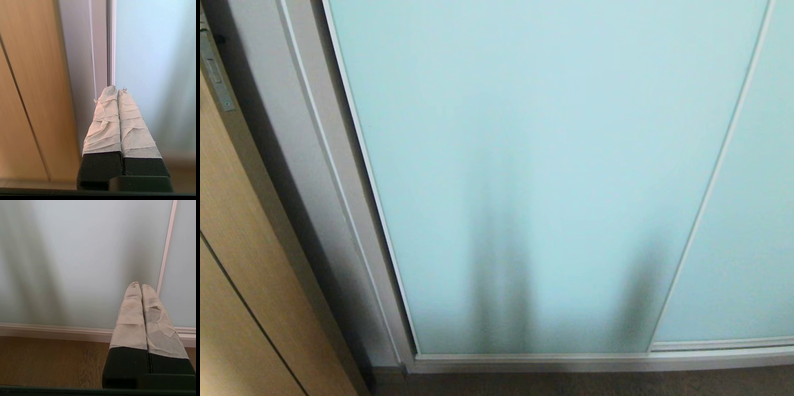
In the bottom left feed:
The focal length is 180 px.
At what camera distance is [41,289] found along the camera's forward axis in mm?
755

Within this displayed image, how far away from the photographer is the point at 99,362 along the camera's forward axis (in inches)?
31.20

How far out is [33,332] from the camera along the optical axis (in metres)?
0.92

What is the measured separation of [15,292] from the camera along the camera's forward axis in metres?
0.79

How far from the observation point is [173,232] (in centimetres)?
51.7

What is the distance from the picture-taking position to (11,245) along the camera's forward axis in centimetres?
64.5

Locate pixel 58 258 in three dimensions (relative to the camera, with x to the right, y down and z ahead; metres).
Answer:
(-0.133, -0.139, 0.642)

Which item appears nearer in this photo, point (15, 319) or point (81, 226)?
point (81, 226)

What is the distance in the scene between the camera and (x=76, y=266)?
649 millimetres

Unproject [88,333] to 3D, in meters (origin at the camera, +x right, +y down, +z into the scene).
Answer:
(-0.040, 0.171, 0.858)

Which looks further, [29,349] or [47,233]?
[29,349]

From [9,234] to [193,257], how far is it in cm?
60.5

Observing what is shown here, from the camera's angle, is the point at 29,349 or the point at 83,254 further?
the point at 29,349

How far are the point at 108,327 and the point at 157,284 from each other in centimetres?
32.5

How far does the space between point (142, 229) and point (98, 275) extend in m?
0.23

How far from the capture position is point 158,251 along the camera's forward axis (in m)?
0.56

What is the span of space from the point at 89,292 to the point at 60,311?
18.5cm

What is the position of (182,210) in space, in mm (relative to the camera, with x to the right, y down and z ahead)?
(242, -251, 474)

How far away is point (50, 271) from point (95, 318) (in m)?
0.28

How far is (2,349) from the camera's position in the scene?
0.91m

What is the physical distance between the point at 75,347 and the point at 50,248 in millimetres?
474
